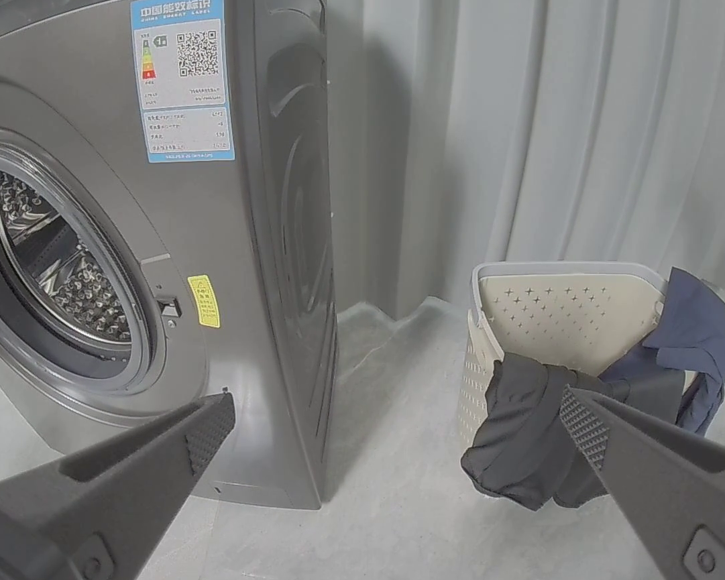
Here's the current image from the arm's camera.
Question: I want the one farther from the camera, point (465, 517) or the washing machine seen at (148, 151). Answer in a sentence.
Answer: Comparing point (465, 517) with the washing machine seen at (148, 151), the object at greater depth is point (465, 517).

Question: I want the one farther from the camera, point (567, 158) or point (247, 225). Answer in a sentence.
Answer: Comparing point (567, 158) with point (247, 225), the object at greater depth is point (567, 158).

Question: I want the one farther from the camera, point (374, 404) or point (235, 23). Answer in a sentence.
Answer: Comparing point (374, 404) with point (235, 23), the object at greater depth is point (374, 404).

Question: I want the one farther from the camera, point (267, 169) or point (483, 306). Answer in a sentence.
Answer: Comparing point (267, 169) with point (483, 306), the object at greater depth is point (483, 306).

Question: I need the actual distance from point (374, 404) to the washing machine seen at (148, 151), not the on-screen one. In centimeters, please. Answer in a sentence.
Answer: The Euclidean distance from point (374, 404) to the washing machine seen at (148, 151) measures 68.3 centimeters.

